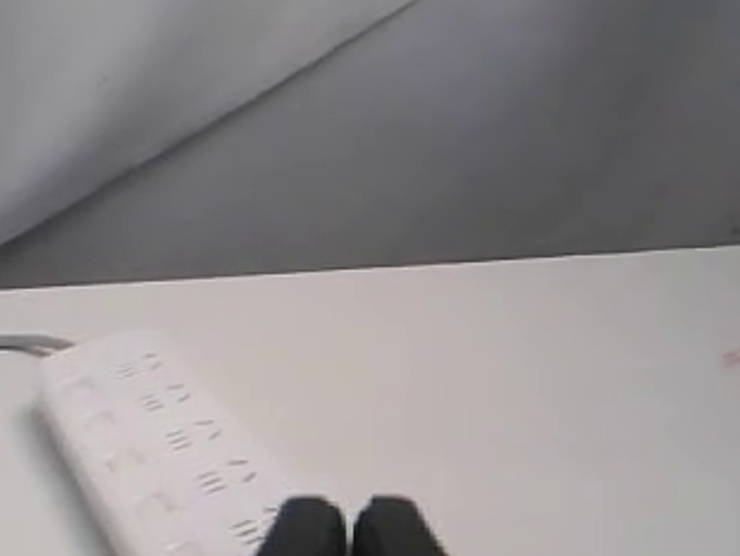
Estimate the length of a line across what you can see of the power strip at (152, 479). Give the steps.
True size: about 7.3 cm
Endpoints: (95, 510), (244, 431)
Size in pixels = sqrt((244 - 95)^2 + (510 - 431)^2) = 169 px
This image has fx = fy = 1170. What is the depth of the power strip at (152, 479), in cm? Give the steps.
Distance = focal length * true size / size in pixels = 1170 * 7.3 / 169 = 50.5 cm
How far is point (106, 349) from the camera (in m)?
0.612
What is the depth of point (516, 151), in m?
0.971
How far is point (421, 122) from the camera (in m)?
0.969
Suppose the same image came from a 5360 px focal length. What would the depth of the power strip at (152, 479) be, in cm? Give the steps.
Distance = focal length * true size / size in pixels = 5360 * 7.3 / 169 = 231.5 cm
